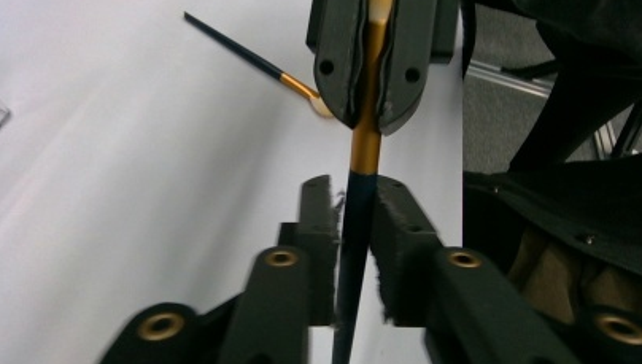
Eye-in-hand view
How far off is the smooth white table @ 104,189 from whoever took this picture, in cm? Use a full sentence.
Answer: The range from the camera to the smooth white table @ 104,189 is 20.9 cm.
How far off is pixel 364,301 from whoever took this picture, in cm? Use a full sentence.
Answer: The range from the camera to pixel 364,301 is 19.9 cm.
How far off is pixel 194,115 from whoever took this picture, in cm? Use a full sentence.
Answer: The range from the camera to pixel 194,115 is 24.5 cm.
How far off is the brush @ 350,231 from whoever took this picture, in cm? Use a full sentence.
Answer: The range from the camera to the brush @ 350,231 is 9.2 cm.
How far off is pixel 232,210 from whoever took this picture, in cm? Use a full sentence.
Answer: The range from the camera to pixel 232,210 is 21.4 cm.
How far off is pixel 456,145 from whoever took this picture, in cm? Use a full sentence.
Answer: The range from the camera to pixel 456,145 is 26.7 cm.
